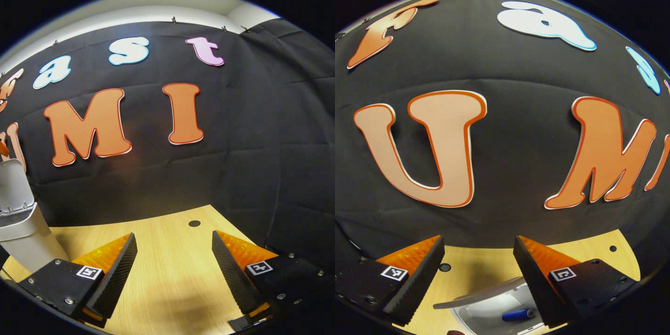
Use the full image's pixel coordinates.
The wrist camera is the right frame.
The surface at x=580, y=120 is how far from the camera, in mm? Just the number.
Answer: 254
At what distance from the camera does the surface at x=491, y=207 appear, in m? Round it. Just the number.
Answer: 0.36
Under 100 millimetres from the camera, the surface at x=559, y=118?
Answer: No.
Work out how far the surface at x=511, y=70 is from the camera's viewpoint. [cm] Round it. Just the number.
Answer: 21
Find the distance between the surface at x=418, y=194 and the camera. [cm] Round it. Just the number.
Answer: 32
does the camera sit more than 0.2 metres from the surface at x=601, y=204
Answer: Yes.
